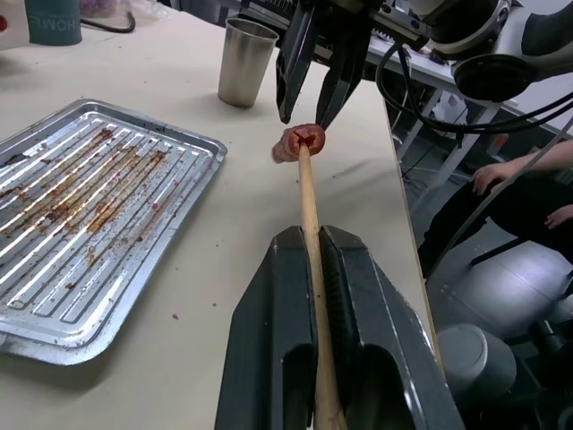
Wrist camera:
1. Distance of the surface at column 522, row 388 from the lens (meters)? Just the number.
0.347
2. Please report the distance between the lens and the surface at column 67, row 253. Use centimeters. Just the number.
20.0
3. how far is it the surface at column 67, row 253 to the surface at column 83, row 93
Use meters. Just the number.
0.220
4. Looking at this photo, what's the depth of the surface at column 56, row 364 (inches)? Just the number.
5.7
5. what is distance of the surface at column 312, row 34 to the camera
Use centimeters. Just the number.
18.8
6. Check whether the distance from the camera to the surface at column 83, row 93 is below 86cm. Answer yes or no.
yes
